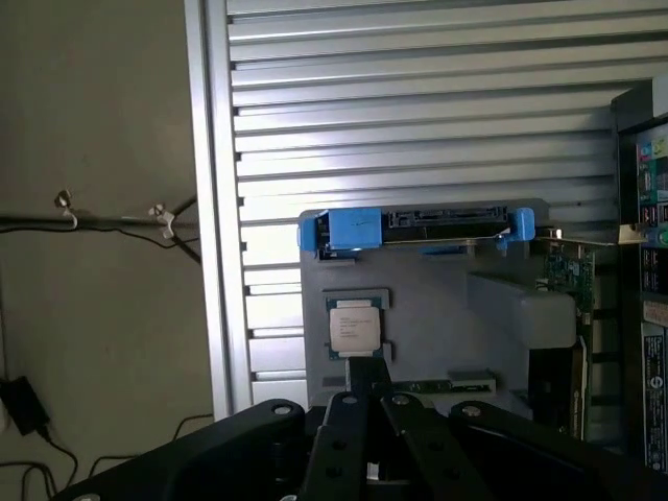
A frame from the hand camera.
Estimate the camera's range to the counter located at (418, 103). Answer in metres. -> 0.357 m
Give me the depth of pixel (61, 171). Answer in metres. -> 1.211 m
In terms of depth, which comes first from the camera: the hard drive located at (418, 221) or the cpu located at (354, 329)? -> the hard drive
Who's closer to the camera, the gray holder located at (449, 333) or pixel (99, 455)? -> the gray holder located at (449, 333)
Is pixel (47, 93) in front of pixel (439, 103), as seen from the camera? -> no
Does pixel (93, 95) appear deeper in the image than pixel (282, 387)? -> yes
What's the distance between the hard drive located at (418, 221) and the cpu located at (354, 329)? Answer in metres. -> 0.161 m
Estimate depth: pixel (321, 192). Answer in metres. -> 0.366 m
